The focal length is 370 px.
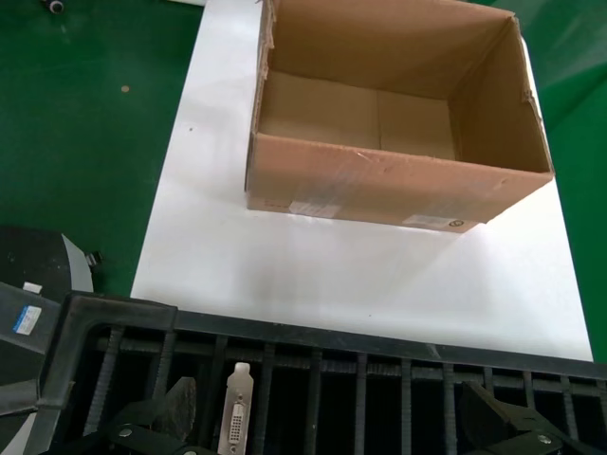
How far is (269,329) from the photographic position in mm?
286

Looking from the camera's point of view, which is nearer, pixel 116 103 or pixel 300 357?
pixel 300 357

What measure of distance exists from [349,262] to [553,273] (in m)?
0.303

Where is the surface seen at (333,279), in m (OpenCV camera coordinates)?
(0.035, 0.061, 0.465)

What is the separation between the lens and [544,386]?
1.084 ft

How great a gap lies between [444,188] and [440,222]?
96 mm

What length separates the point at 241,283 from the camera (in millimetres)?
443

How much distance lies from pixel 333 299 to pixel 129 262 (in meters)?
0.817

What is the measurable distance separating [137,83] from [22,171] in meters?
0.466

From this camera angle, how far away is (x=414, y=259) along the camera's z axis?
49.4 cm

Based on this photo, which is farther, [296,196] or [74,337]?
[296,196]

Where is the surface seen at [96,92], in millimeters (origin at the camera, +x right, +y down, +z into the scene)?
(-710, -467, 1249)

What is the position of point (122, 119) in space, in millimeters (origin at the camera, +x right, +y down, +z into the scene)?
(-609, -368, 1231)

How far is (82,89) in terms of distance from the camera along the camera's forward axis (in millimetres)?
1241

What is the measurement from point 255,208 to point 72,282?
587 millimetres

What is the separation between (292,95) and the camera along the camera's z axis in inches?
21.77

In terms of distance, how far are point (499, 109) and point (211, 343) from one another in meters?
0.443

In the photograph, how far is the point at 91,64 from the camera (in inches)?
50.48

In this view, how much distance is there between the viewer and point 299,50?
52.4cm

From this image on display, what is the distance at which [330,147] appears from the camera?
0.336 meters

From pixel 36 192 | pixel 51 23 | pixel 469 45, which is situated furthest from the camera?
pixel 51 23

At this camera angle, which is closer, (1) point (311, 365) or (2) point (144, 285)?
(1) point (311, 365)

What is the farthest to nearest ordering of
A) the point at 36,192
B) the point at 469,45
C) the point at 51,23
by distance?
the point at 51,23 > the point at 36,192 > the point at 469,45
